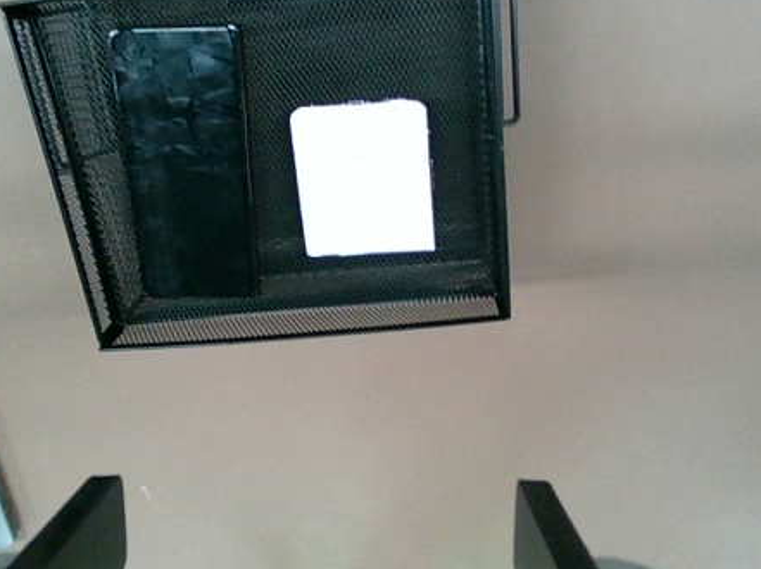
gripper has to go right for the small black phone at x=180, y=75? (Y/N)

N.

From the tips of the fingers, how far forward along the approach axis is the small black phone at x=180, y=75 (centimetres)? Roughly is fine.

22

Which way in the onboard image, up or down, gets the tool pointing at the small black phone at x=180, y=75?

up

